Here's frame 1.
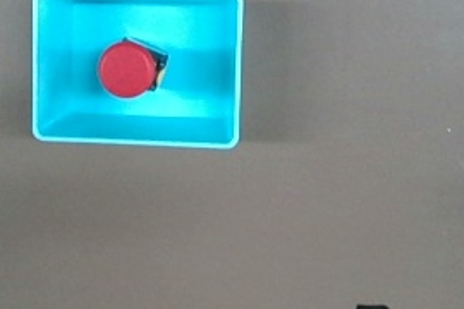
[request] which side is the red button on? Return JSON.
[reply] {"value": "left"}
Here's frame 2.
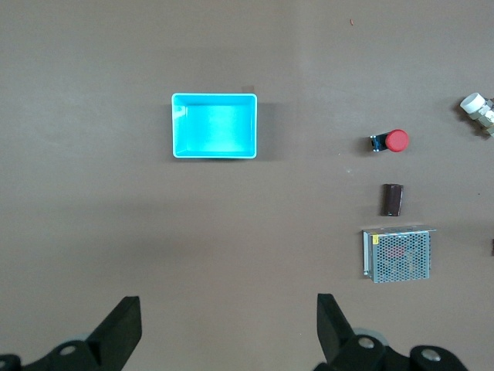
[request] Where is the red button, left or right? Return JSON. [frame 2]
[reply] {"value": "right"}
